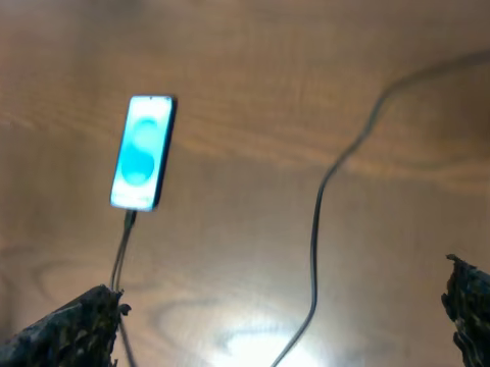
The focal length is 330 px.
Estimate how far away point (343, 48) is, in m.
0.416
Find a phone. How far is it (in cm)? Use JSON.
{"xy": [152, 108], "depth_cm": 46.5}
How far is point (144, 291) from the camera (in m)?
0.431
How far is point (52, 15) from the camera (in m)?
0.566
